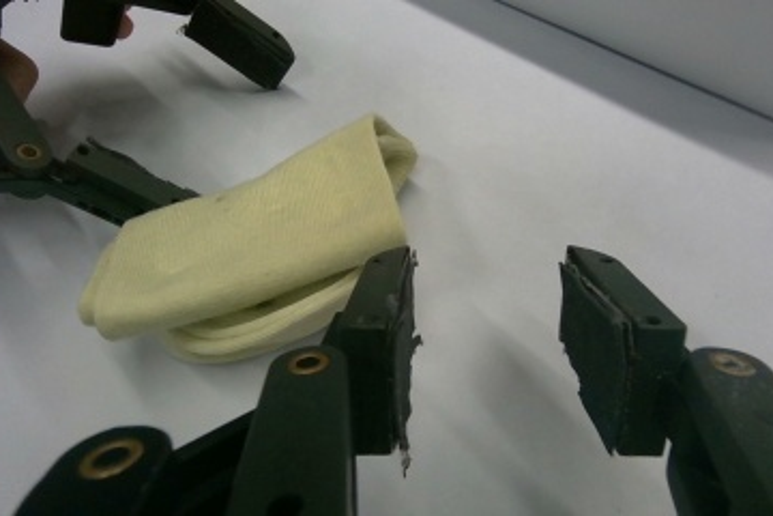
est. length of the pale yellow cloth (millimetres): 82
